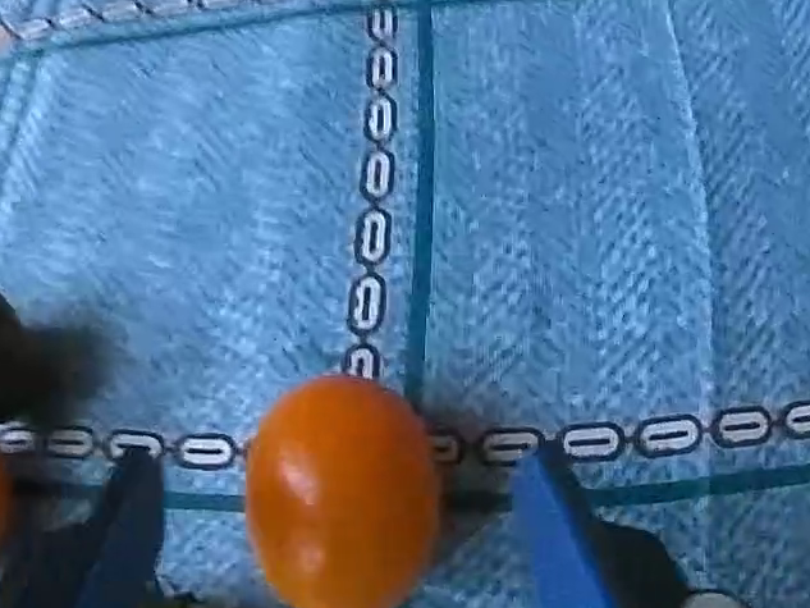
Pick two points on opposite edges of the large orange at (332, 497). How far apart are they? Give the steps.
Real span: about 3.3 cm
Edge pixels: (246, 497), (439, 497)
Span in pixels = 439 - 246 = 193 px
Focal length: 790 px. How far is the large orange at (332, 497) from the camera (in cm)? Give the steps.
Depth = focal length * real span / span in pixels = 790 * 3.3 / 193 = 13.5 cm
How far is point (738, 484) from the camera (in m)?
0.14
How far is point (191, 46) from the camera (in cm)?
21.5
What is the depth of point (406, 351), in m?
0.16
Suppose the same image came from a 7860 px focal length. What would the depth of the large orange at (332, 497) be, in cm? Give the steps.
Depth = focal length * real span / span in pixels = 7860 * 3.3 / 193 = 134.4 cm
